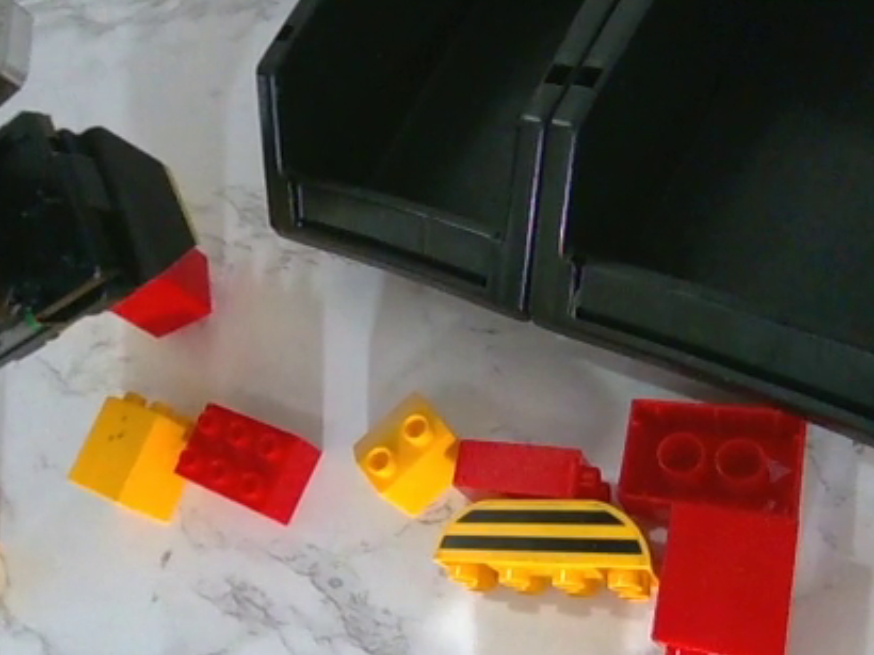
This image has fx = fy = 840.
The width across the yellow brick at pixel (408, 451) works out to 3 cm.
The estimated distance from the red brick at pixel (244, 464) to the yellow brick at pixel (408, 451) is 7 cm.
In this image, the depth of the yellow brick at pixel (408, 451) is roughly 28 cm.
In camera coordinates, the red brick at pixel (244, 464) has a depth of 31 cm.
